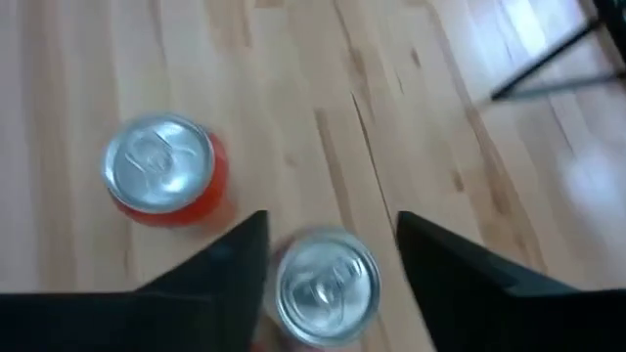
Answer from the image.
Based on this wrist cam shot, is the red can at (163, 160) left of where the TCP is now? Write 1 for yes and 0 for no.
1

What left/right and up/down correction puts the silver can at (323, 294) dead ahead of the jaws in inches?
left by 0.2; down by 2.2

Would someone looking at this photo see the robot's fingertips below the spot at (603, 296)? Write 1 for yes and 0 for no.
0

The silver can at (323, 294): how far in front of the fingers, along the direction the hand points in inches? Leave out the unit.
1.2

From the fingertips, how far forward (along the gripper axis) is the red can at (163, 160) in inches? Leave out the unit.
2.4

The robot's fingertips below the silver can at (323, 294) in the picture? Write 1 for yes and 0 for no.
0

